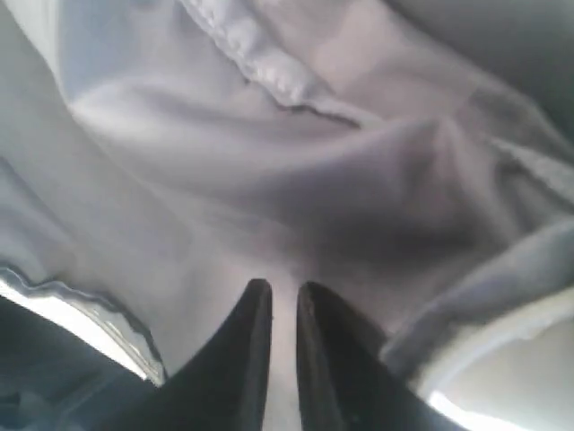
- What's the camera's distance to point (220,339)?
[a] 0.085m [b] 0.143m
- a
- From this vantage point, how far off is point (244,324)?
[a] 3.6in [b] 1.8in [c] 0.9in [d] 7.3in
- a
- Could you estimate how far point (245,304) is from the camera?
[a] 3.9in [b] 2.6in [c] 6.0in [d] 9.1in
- a
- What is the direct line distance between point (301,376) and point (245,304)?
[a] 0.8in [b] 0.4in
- a
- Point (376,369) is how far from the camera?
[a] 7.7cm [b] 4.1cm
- a
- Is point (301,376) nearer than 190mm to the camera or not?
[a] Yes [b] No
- a
